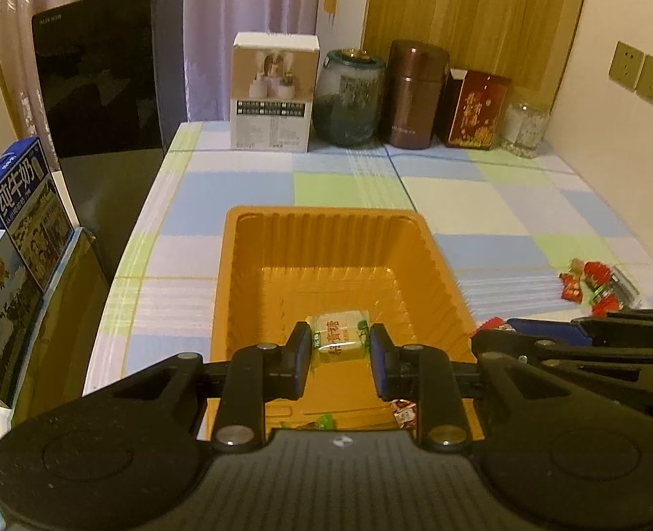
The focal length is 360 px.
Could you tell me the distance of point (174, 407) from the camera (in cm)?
7.0

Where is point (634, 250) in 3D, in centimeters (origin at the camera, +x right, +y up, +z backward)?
(56.8, 1.7, -49.1)

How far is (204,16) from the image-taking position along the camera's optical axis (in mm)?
1145

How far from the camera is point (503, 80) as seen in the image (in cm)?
56.5

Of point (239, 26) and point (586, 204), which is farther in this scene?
point (239, 26)

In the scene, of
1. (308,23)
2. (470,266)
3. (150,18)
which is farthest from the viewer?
(308,23)

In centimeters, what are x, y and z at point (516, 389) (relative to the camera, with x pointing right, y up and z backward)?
(4.4, -3.0, -7.4)

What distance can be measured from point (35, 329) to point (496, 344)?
81.4cm

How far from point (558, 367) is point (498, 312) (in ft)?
0.954

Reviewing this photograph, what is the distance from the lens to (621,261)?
465 mm

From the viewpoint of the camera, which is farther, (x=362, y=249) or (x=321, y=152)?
(x=321, y=152)

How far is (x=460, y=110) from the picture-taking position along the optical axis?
607 millimetres

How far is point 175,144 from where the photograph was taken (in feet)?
1.901

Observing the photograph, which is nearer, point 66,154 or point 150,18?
point 150,18

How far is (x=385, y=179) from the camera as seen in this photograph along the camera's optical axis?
56.7cm

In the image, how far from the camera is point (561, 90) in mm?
674

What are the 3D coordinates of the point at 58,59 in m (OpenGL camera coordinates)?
(-0.597, 0.433, -0.531)

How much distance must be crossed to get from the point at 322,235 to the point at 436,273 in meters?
0.126

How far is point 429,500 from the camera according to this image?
0.046 metres

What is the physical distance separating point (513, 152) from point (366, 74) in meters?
0.379

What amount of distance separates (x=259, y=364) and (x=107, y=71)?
79.6cm

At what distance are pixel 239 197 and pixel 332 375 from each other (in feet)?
0.942

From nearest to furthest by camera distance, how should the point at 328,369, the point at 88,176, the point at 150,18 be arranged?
the point at 328,369, the point at 150,18, the point at 88,176
